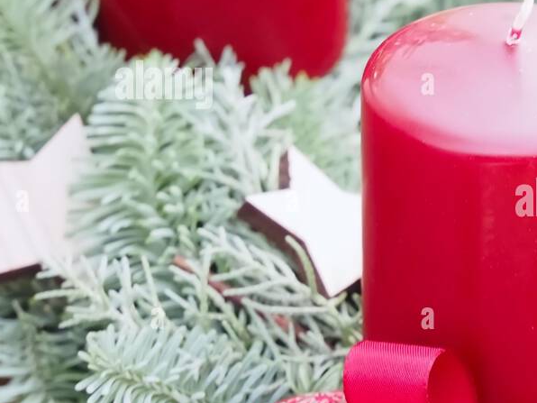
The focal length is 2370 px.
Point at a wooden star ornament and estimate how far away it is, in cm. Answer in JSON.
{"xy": [311, 221], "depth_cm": 50.9}
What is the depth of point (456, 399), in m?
0.444
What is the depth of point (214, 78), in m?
0.540
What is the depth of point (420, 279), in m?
0.442
